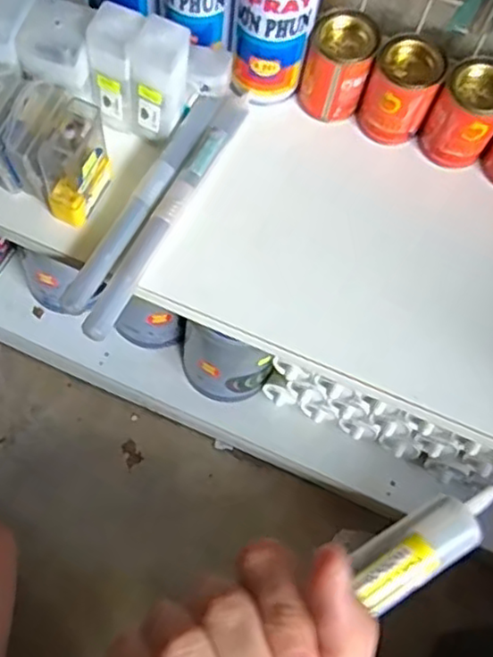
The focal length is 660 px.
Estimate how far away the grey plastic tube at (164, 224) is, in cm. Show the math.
Edges: (243, 97), (88, 338)
Physical size ≈ 24.1 cm
Apparent size = sqrt((243 - 88)^2 + (338 - 97)^2) = 287 px
Depth = focal length * physical size / apparent size = 660 * 24.1 / 287 = 55.4 cm
